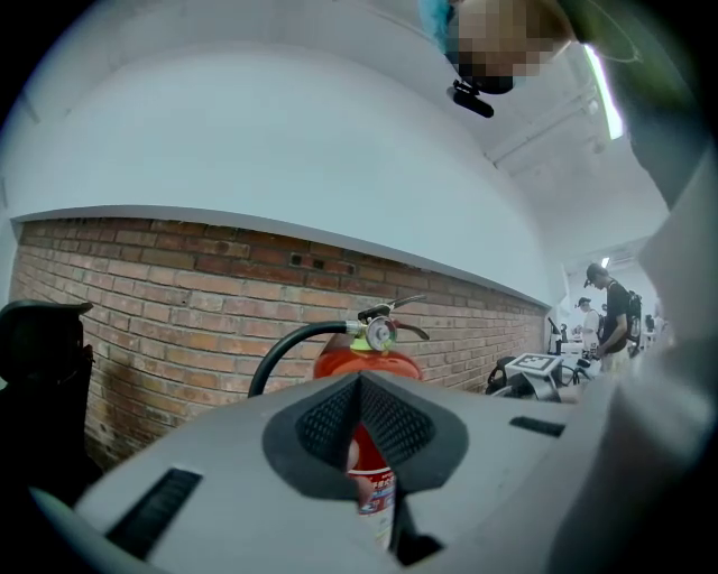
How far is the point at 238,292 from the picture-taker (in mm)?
460

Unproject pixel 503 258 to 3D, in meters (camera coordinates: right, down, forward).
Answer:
(0.924, -0.191, 0.878)

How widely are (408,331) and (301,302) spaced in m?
0.45

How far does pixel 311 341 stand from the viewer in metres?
0.53

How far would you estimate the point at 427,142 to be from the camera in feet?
2.37

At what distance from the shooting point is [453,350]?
2.546 feet

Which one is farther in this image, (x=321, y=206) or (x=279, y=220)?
(x=321, y=206)

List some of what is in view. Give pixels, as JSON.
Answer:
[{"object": "person", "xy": [614, 314]}, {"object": "red brick wall", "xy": [169, 293]}]

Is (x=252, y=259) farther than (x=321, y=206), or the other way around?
(x=252, y=259)

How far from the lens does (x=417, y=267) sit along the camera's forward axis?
682 millimetres

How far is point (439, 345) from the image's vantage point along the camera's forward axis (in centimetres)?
73.9

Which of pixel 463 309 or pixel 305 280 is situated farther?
pixel 463 309

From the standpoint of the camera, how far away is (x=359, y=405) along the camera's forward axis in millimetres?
103

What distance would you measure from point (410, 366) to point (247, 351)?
0.49 metres

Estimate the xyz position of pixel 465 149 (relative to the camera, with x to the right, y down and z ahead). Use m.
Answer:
(0.811, -1.056, 0.943)

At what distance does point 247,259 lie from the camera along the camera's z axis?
18.97 inches

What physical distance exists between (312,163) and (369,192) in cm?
20.5

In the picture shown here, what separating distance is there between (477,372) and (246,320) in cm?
120.9
